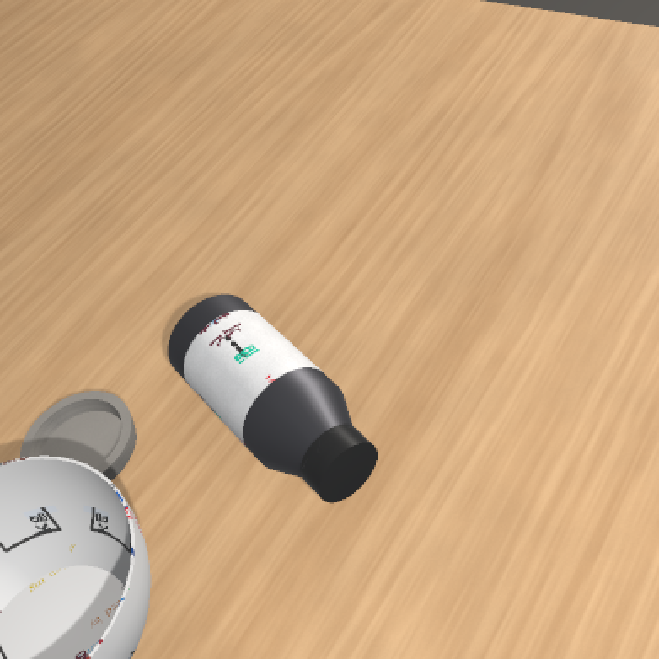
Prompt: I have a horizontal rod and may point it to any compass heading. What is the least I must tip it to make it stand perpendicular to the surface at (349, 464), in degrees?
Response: 0 deg

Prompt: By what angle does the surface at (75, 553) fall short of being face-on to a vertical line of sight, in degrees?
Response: 52 deg

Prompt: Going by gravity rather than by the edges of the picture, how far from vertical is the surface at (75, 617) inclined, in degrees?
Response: 90 deg

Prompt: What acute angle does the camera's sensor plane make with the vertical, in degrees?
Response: 48 deg

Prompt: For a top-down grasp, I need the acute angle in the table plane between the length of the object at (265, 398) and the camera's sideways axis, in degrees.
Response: 52 deg

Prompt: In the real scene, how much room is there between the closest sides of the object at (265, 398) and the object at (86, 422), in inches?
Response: 1.1 inches

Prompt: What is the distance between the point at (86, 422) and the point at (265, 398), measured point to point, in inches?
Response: 4.6 inches

